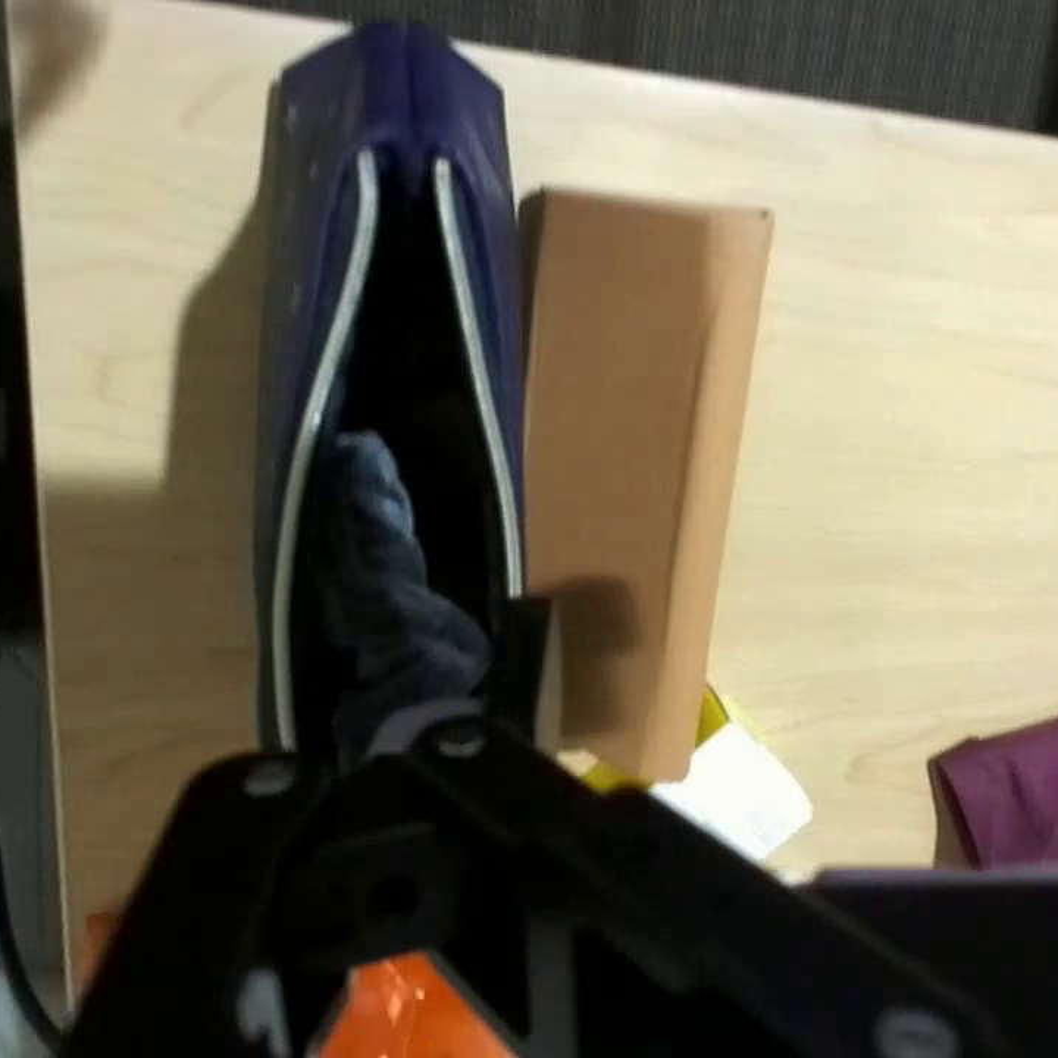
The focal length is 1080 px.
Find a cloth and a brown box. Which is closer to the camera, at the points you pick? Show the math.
Cloth: pixel (416, 644), depth: about 21.6 cm
Brown box: pixel (651, 269), depth: about 27.8 cm
Comparison: 21.6 < 27.8
Closer to the camera: cloth
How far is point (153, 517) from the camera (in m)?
0.314
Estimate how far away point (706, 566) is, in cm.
29.7
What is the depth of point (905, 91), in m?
1.083
